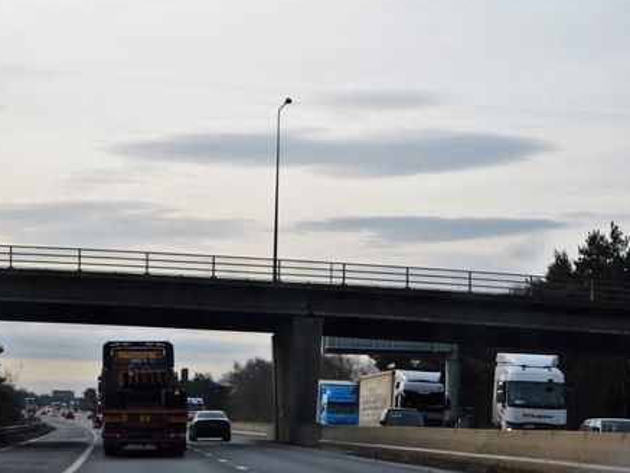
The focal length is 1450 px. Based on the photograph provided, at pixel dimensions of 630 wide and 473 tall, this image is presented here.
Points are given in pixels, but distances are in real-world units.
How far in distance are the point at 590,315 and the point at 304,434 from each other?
1541cm

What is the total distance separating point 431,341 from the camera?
72.7m

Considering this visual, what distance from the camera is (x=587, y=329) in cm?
6658

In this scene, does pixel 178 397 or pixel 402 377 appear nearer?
pixel 178 397

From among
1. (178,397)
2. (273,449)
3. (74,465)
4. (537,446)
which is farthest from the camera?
(273,449)

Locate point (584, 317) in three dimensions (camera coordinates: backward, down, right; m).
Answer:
(-66.71, 3.73, 12.35)

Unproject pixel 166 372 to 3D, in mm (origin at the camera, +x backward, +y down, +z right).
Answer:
(-43472, 4088, -4456)

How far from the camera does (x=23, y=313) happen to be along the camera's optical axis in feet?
212

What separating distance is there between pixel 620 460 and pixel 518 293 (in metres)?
49.2

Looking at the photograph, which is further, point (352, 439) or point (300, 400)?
point (300, 400)

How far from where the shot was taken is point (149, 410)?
42.0m

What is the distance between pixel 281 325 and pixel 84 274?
10140 millimetres

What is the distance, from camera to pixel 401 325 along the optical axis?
65746 mm

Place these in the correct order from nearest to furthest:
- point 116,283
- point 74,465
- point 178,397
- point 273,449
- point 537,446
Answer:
point 537,446 → point 74,465 → point 178,397 → point 273,449 → point 116,283

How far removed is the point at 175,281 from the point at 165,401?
63.6 feet

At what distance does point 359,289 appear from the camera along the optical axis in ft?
210

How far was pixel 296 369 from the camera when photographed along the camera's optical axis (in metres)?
62.7

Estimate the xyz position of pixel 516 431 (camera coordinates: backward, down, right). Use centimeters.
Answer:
(-3129, 420, 434)

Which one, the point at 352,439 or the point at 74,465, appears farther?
the point at 352,439

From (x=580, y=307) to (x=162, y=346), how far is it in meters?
27.6

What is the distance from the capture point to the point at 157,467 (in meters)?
33.1

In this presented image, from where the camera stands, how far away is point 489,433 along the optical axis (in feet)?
110

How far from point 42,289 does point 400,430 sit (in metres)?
22.4
